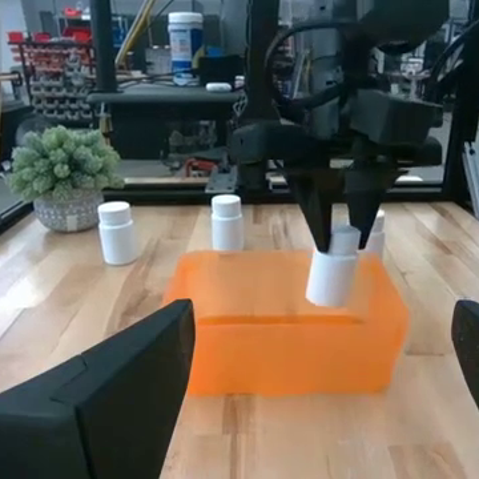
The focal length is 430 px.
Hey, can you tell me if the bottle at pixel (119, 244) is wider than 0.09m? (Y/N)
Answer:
N
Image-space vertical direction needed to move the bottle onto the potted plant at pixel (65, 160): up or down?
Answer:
up
